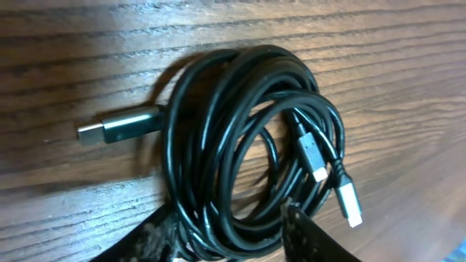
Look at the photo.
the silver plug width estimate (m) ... 0.011
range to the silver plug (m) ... 0.090
